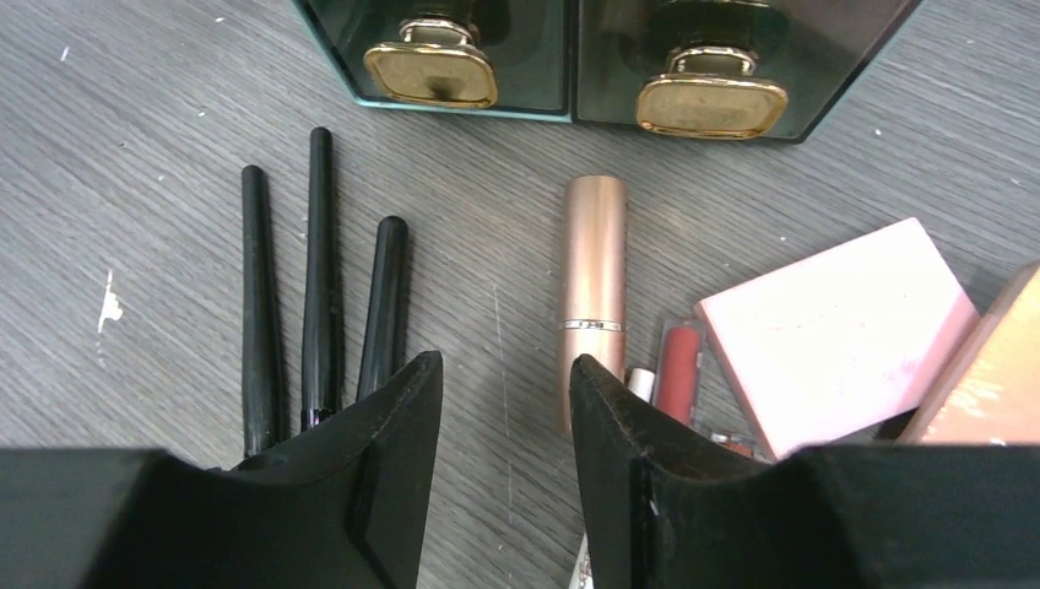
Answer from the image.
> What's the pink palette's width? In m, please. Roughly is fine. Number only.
0.05
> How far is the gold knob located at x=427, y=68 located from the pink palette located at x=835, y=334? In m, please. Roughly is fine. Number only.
0.14
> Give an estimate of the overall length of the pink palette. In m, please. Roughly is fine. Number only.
0.07
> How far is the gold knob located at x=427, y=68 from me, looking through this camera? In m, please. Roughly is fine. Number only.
0.15
